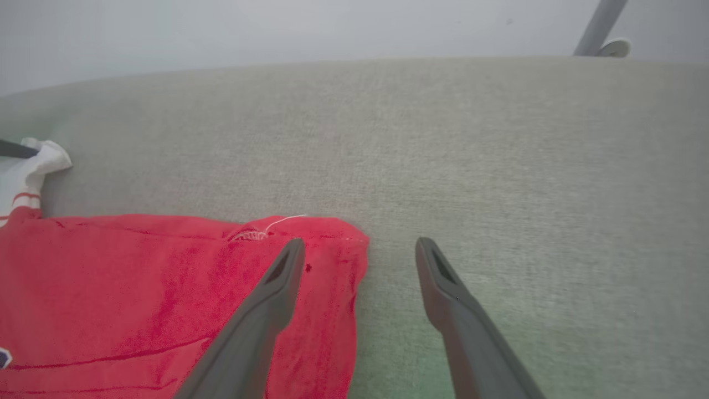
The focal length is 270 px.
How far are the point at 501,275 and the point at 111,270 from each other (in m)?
0.244

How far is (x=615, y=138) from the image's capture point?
0.191 meters

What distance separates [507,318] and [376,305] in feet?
0.221

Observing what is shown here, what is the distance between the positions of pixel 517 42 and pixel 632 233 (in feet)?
1.152

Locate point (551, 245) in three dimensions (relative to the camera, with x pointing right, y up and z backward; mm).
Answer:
(113, -27, -155)

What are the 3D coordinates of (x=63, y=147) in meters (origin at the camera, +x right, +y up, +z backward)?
(-0.296, 0.053, -0.266)

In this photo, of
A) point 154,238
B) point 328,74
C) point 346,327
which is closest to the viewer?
point 346,327

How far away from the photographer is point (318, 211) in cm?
18.3

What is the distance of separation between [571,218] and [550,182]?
27 mm

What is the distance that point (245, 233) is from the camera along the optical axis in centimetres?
16.8

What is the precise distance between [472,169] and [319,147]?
0.369 feet

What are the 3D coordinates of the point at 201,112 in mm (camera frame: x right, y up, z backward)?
(-146, 83, -259)

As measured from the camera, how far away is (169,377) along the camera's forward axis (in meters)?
0.138

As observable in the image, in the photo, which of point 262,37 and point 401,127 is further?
point 262,37

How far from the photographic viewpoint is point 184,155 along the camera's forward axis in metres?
0.227

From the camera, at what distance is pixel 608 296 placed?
140 mm

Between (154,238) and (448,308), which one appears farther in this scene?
(154,238)

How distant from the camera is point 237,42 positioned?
17.74 inches

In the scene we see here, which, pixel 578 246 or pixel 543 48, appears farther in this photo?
pixel 543 48

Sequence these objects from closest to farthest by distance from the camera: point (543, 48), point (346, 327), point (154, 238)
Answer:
point (346, 327) < point (154, 238) < point (543, 48)

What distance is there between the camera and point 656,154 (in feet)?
0.591

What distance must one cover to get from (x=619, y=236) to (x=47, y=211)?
1.366ft

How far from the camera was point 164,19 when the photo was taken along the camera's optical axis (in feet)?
1.410
